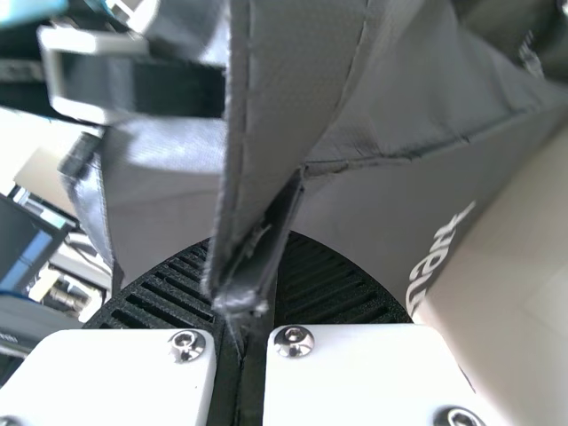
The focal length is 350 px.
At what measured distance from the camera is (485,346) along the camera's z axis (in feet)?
0.881

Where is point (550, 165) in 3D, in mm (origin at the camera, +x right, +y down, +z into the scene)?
(243, -43, 315)

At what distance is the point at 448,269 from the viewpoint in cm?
32.9

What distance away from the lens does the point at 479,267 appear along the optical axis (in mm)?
309

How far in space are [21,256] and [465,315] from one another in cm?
75.1

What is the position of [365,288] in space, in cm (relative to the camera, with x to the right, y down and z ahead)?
(2.0, 1.9, 8.8)

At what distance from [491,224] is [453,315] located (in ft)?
0.309

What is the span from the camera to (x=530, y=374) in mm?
238

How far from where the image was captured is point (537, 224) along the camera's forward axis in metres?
0.294

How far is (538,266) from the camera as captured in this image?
0.902 feet

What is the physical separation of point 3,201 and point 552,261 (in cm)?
81.8

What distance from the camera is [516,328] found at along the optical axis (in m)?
0.260

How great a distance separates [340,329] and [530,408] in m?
0.245

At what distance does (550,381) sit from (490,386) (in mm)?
38

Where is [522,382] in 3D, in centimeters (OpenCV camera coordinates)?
(16.5, 11.8, 23.9)

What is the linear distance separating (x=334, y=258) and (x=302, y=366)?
39 mm

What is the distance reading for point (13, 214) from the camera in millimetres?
647

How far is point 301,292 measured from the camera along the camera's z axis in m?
0.087
